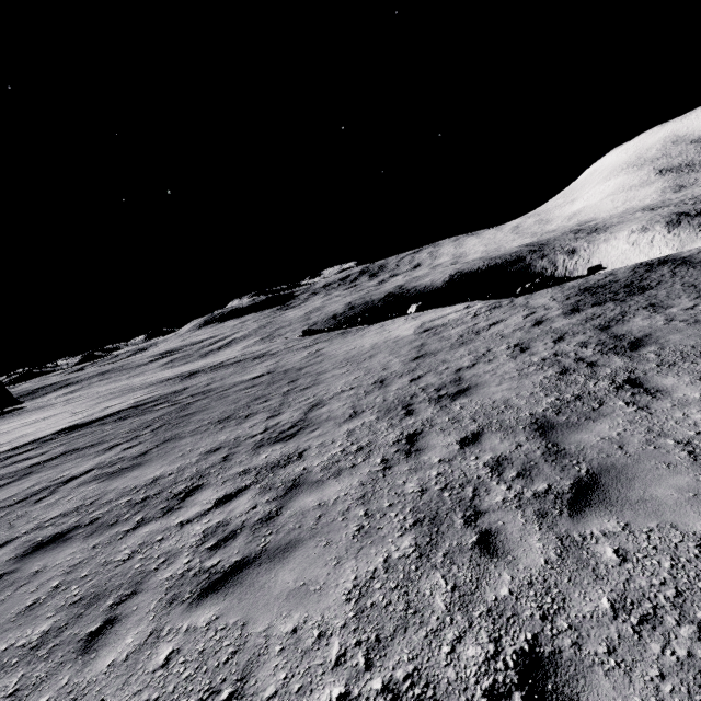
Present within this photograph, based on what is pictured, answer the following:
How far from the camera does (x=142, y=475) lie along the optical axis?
7.60m

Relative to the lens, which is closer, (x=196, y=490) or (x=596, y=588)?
(x=596, y=588)

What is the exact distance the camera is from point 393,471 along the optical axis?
17.7 feet

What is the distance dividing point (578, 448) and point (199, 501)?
596 cm

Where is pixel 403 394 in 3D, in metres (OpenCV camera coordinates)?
(1.35, 1.12, 8.88)

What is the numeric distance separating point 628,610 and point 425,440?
3.59 meters

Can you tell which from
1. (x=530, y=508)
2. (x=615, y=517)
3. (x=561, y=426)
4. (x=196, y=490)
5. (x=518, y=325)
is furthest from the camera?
(x=518, y=325)

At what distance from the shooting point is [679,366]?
6.43 meters

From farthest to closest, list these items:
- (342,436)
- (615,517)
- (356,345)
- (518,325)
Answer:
(356,345), (518,325), (342,436), (615,517)

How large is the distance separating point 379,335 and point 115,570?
15355 mm

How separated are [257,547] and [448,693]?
272 centimetres

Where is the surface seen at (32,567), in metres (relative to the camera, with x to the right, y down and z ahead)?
(-4.63, 3.17, 5.11)

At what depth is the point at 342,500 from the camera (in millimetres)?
4961

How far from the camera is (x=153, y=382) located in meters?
23.6

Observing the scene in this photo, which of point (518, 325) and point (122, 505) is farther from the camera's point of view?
point (518, 325)

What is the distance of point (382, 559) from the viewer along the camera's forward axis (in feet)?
12.2

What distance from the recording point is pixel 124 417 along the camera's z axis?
46.8 feet

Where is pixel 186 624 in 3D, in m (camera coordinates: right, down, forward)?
(-1.61, 2.70, 3.45)

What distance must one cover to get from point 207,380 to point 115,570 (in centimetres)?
1525

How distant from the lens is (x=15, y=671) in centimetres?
340

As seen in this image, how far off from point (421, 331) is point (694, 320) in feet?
31.6

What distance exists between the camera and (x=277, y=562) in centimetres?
403

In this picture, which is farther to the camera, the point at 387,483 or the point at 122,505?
the point at 122,505
